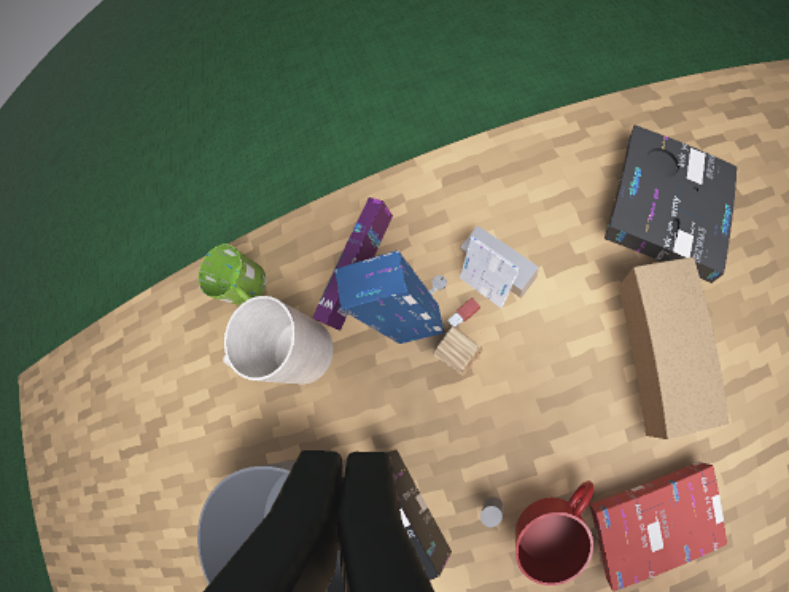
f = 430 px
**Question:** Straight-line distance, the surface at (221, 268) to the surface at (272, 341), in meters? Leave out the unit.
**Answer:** 0.147

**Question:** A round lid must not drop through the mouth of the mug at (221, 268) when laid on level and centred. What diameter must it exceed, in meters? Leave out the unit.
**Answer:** 0.076

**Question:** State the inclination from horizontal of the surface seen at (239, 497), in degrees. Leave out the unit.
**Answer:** 89

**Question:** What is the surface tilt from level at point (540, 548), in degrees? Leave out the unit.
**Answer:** 1

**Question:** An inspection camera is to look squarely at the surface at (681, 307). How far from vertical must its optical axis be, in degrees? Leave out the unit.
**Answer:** 0

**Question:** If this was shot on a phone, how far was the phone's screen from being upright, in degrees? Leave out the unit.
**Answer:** 68

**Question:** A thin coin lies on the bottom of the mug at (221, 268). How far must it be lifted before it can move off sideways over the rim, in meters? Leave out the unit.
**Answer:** 0.068

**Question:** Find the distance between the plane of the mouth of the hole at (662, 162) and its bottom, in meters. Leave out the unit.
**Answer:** 0.007

